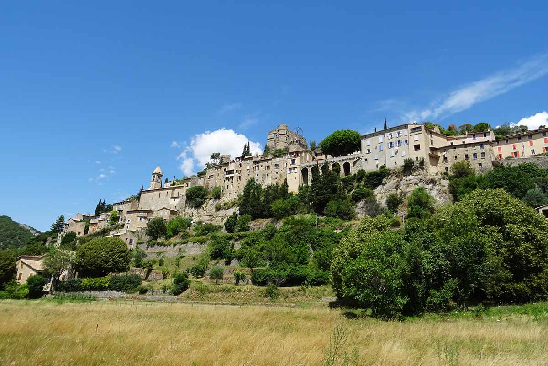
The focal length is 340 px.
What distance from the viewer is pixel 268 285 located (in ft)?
116

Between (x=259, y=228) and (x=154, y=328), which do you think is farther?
(x=259, y=228)

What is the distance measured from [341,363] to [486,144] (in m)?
64.2

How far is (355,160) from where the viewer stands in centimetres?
7312

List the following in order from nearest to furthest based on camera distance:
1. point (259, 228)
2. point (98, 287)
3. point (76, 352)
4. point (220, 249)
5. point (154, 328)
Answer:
point (76, 352) < point (154, 328) < point (98, 287) < point (220, 249) < point (259, 228)

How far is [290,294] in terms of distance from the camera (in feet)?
107

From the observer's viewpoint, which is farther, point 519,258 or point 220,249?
point 220,249

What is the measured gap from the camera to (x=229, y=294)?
34031 millimetres

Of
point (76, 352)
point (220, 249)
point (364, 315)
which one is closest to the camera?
point (76, 352)

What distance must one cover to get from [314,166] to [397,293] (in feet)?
198

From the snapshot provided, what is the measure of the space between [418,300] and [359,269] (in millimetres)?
4125

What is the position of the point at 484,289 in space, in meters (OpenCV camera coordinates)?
(12.55, 6.35, 20.42)

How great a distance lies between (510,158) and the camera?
58.6 meters

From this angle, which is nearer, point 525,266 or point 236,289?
point 525,266

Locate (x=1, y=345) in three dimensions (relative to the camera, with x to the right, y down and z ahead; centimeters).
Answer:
(-561, 333, 705)

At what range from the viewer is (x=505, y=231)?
930 inches

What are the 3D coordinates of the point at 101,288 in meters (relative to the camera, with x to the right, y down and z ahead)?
(-21.03, 12.81, 41.72)

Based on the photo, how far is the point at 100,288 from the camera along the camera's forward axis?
4169 cm

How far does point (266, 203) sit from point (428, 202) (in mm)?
30183

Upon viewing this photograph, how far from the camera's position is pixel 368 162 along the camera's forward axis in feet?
230

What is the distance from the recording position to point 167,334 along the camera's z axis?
30.2 feet

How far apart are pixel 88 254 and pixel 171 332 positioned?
43.7m

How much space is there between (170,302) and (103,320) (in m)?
18.9
